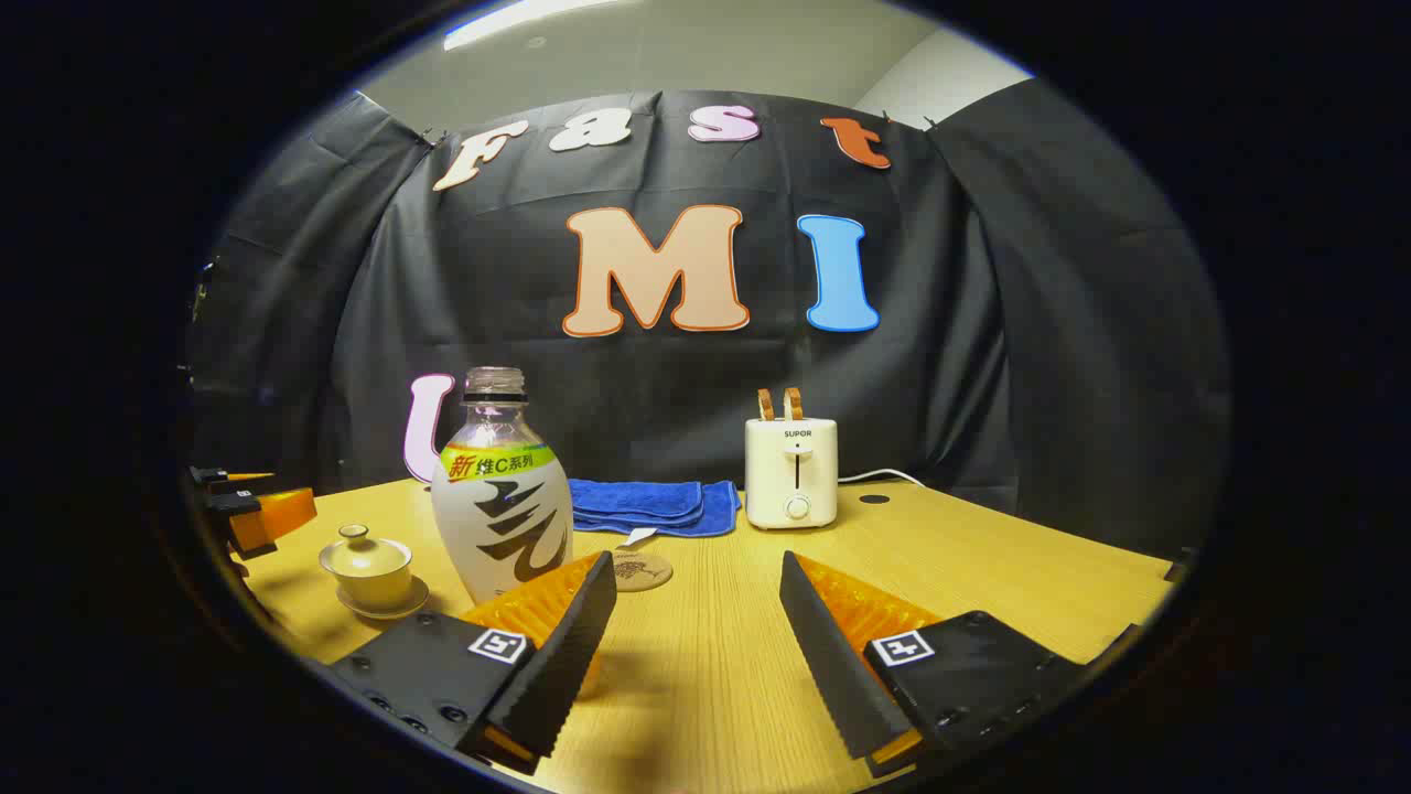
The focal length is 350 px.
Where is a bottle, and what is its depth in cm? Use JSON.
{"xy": [503, 497], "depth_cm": 12.0}
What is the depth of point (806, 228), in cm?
60.4
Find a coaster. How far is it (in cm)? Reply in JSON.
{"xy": [643, 569], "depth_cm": 31.7}
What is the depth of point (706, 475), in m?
0.644
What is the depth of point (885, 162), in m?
0.591
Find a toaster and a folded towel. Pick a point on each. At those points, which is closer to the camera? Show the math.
Toaster: pixel (792, 471), depth ≈ 41.4 cm
Folded towel: pixel (652, 506), depth ≈ 48.5 cm
Depths: 41.4 < 48.5
Answer: toaster
